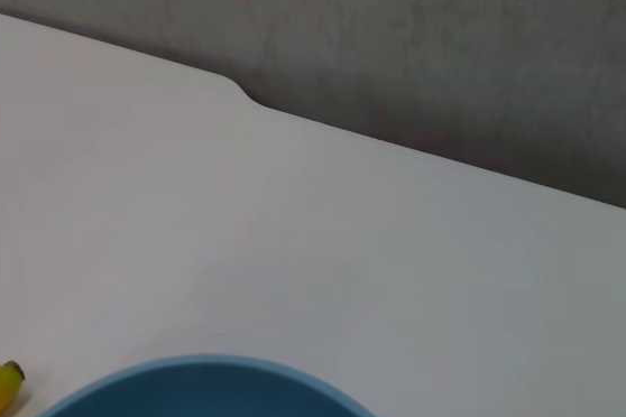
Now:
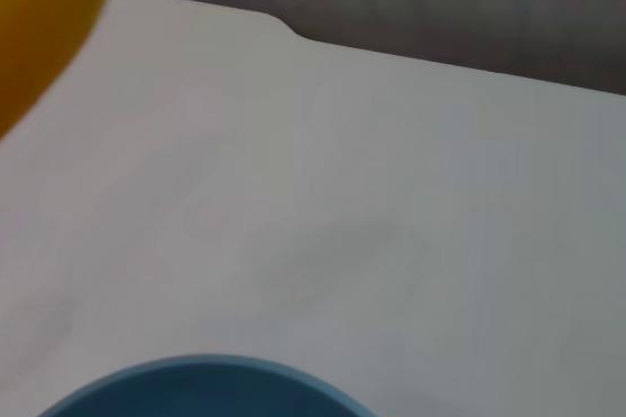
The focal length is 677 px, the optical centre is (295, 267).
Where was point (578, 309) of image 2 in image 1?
[477, 382]
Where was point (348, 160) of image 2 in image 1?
[284, 224]
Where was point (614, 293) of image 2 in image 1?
[510, 369]
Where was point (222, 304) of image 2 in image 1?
[152, 354]
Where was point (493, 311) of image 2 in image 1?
[402, 378]
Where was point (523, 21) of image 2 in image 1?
[453, 110]
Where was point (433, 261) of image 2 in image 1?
[353, 327]
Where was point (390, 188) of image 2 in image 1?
[321, 255]
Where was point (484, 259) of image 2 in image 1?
[398, 329]
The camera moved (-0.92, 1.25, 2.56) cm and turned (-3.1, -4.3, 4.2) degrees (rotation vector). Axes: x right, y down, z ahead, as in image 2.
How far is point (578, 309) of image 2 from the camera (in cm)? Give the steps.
Same point in image 1: (477, 382)
Lens distortion: small
With the camera's turn undone = (477, 382) rotated by (3.1, 4.3, -4.2) degrees = (538, 331)
Disparity in x = 538 - 578 = -40 px
Pixels from centre = 538 - 295 = 243 px
Depth = (focal length × move right - pixels from centre × move ahead) / disparity = (677 × (-0.92) - 243 × 2.56) / (-40) = (-622.84 - 622.08) / (-40) = -1244.92 / (-40) = 31.1 cm
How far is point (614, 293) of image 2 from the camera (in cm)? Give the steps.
Same point in image 1: (510, 369)
Lens distortion: small
With the camera's turn undone = (510, 369) rotated by (3.1, 4.3, -4.2) degrees = (572, 316)
Disparity in x = 572 - 614 = -42 px
Pixels from centre = 572 - 295 = 277 px
Depth = (focal length × move right - pixels from centre × move ahead) / disparity = (677 × (-0.92) - 277 × 2.56) / (-42) = (-622.84 - 709.12) / (-42) = -1331.96 / (-42) = 31.7 cm
